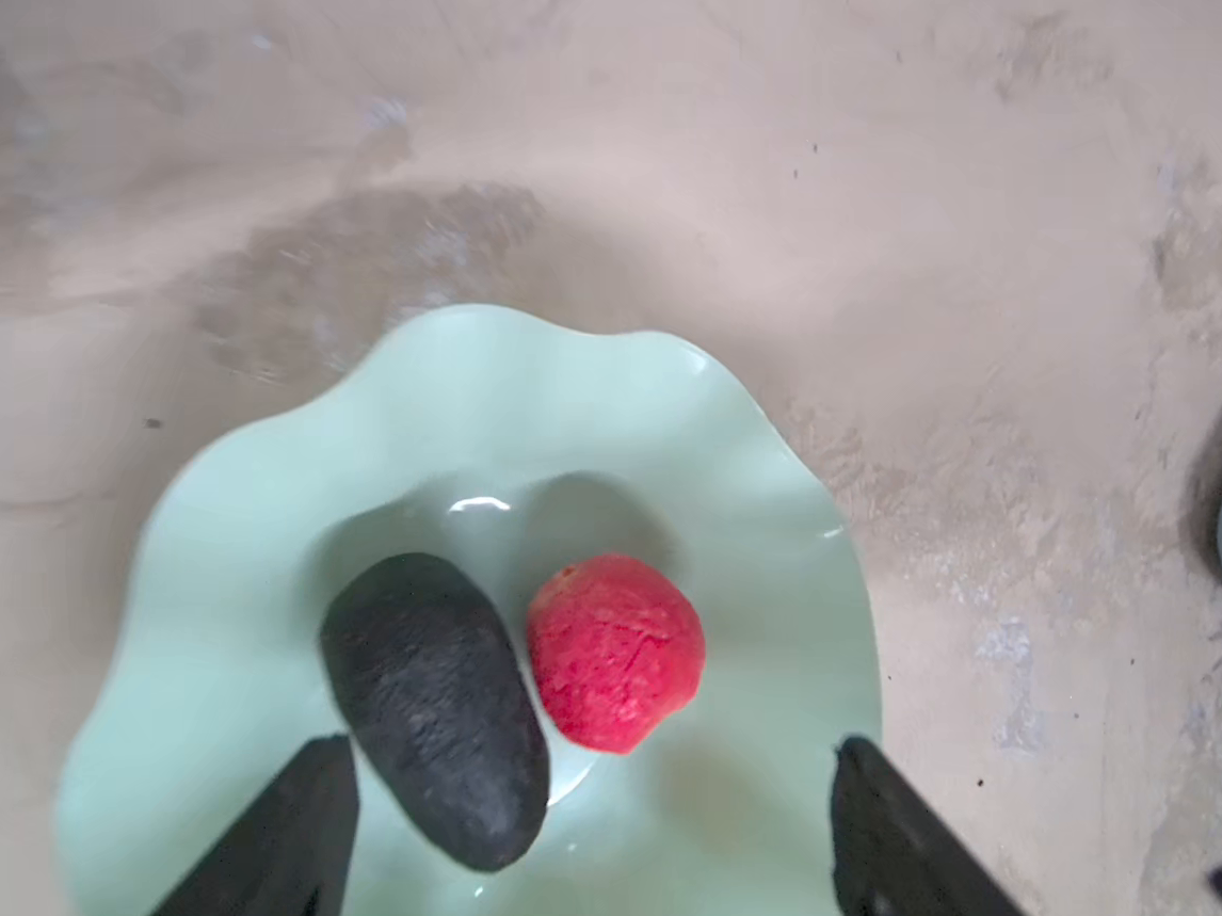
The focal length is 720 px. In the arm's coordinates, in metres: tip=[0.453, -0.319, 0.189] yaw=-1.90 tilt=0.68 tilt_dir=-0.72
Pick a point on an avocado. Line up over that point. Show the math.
Avocado: at (436, 705)
Going straight down, the gripper lands at: (460, 630)
Offset right in the picture ≈ -0.006 m
Offset up in the picture ≈ -0.019 m
Picture right, in the arm's axes = (cos(yaw), sin(yaw)) = (cos(-1.90), sin(-1.90)) = (-0.323, -0.946)
Picture up, in the arm's axes = (-sin(yaw), cos(yaw)) = (0.946, -0.323)
Move = offset right * picture right + offset up * picture up = -0.006 * (-0.323, -0.946) + (-0.019) * (0.946, -0.323) = (-0.016, 0.012) m
Target = tip + move = (0.453, -0.319) + (-0.016, 0.012) = (0.437, -0.307) m
Length of the move = sqrt((-0.016)^2 + 0.012^2) = 0.02000 m
Lined up already (within 0.02 m)? 0.02000 >= 0.02, so no
